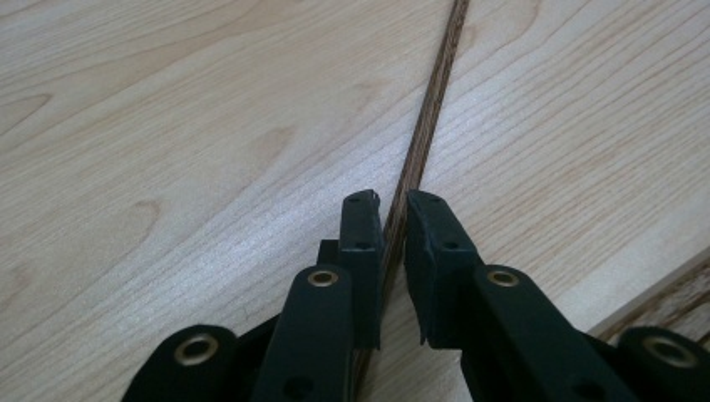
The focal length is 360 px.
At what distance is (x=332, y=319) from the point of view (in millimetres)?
60

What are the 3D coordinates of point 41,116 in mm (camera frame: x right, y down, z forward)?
(-114, -31, 130)

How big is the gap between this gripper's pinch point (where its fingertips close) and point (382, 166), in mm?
21

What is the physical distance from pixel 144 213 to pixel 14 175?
4.9 cm

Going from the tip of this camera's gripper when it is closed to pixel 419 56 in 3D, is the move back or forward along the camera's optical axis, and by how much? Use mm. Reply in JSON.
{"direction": "forward", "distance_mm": 25}

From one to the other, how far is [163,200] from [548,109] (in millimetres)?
137

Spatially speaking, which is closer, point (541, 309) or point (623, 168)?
point (541, 309)

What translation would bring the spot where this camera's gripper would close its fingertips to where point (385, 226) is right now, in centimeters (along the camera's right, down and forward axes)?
(-0.1, -0.1, -1.5)

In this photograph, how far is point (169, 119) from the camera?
130 mm

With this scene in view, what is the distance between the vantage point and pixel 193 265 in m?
0.111

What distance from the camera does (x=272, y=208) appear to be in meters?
0.117

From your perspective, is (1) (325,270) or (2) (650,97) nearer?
(1) (325,270)

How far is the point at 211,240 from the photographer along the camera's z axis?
0.114 metres

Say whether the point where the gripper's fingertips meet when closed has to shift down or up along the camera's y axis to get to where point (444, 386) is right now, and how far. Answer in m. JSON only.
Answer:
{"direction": "down", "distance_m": 0.043}

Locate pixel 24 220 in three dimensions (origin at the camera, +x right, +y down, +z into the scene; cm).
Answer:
(-10.7, 0.6, 11.6)

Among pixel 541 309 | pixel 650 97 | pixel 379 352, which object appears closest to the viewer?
pixel 541 309

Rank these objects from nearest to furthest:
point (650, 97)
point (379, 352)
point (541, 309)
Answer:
point (541, 309) < point (379, 352) < point (650, 97)

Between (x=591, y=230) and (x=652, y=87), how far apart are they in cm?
6.4

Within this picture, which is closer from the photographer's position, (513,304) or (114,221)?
(513,304)

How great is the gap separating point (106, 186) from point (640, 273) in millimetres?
171

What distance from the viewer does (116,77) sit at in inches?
5.37

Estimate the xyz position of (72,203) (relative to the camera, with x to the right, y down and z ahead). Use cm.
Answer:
(-9.3, 0.1, 11.8)

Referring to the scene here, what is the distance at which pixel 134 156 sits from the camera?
0.408 ft

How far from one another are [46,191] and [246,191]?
2.65 inches

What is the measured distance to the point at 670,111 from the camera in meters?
0.129

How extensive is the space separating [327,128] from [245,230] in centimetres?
4.5

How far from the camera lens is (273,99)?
132mm
